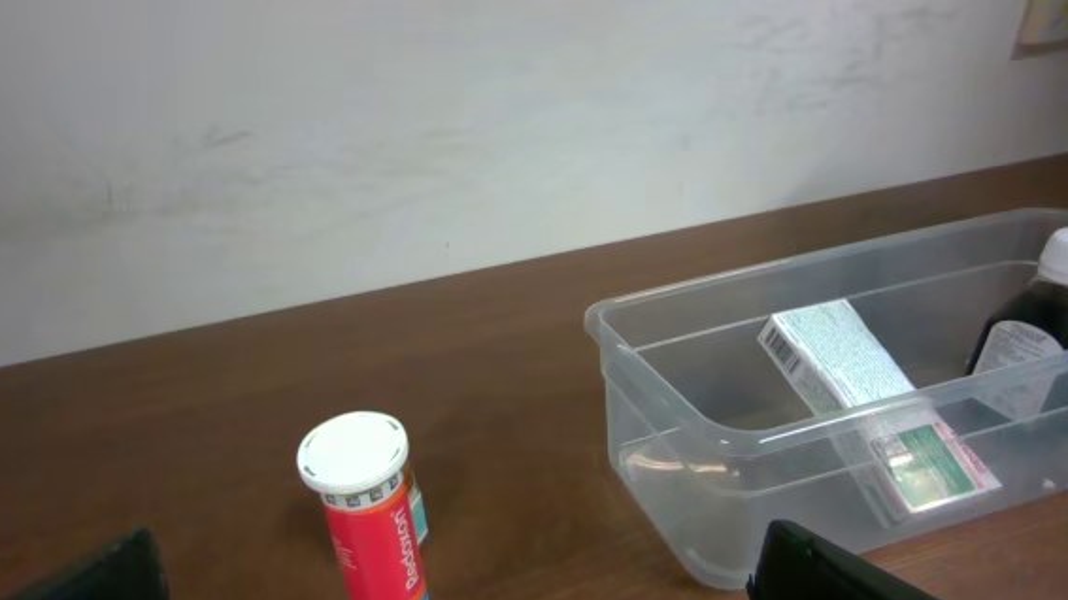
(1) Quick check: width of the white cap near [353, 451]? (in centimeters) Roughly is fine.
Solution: I'd estimate 3 centimeters.
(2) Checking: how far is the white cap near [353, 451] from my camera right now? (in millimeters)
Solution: I'd say 183 millimeters.
